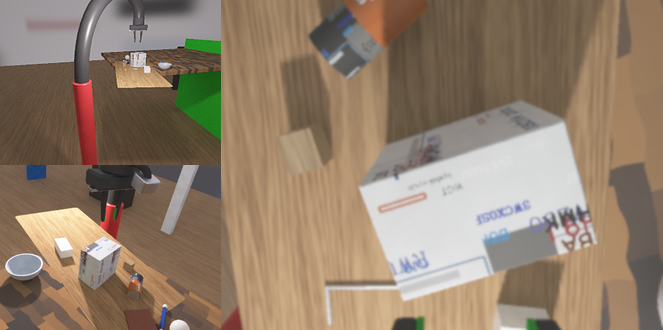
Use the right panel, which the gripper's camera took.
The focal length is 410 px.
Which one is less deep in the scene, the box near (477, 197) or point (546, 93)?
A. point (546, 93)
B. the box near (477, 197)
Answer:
B. the box near (477, 197)
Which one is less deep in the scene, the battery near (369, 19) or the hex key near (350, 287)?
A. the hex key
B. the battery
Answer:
B. the battery
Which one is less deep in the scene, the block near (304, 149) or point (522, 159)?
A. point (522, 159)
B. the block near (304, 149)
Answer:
A. point (522, 159)
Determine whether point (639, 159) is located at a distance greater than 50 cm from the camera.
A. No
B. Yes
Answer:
A. No
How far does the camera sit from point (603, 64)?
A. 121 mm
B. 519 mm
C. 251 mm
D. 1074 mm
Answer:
C. 251 mm
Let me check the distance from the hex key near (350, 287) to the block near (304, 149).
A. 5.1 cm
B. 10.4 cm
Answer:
B. 10.4 cm
